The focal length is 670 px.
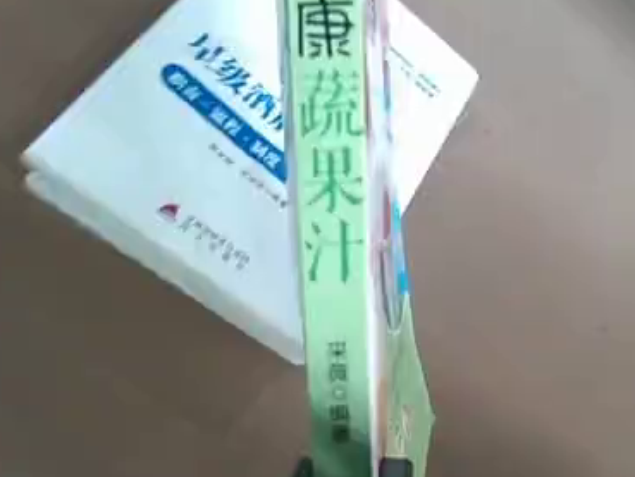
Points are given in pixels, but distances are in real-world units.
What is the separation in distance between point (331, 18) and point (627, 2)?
0.69 m

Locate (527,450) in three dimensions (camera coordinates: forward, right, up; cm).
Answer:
(45.0, 14.8, -14.9)

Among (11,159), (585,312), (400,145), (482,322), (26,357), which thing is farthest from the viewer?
(585,312)

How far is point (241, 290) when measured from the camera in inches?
13.63

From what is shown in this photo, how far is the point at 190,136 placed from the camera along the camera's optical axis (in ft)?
1.18

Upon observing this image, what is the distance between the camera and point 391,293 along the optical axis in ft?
0.53

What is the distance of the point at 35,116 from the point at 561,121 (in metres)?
0.42

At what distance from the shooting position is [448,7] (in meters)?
0.55

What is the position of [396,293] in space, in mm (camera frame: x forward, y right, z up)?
(181, 22, -15)

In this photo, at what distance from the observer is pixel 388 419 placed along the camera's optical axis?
15.1cm

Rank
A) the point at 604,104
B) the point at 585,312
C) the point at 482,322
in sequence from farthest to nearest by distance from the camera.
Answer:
the point at 604,104
the point at 585,312
the point at 482,322

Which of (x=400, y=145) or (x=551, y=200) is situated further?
(x=551, y=200)

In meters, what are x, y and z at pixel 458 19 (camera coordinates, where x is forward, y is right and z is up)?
(0.548, 0.117, 0.179)

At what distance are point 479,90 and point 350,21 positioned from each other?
1.481 feet

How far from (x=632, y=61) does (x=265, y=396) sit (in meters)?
0.52

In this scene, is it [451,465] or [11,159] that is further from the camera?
[451,465]

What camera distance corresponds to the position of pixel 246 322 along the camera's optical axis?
0.37 m

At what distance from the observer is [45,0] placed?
15.41 inches

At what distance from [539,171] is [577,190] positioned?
0.147 ft

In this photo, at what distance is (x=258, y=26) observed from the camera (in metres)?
0.40

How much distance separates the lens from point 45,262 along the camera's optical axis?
0.35 m

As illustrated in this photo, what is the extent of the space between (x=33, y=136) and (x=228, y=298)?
0.13m

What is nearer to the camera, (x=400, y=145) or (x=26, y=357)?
(x=26, y=357)
